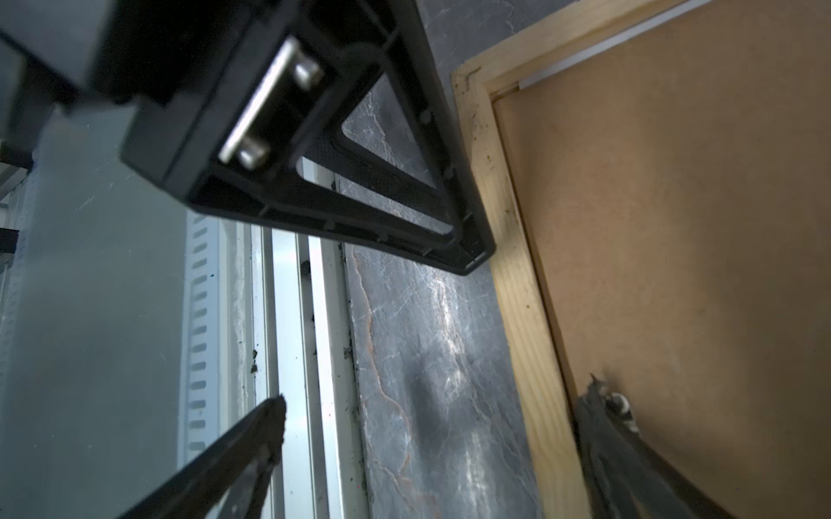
Q1. In end-effector terms, how much left/right and up/down until the tool tip points at the thin white strip at (594, 51)? Round it.
A1. right: 7 cm, up: 10 cm

Q2. Along the gripper's forward direction, how far do the fingertips have left to the thin white strip at (594, 51)? Round it.
A2. approximately 7 cm

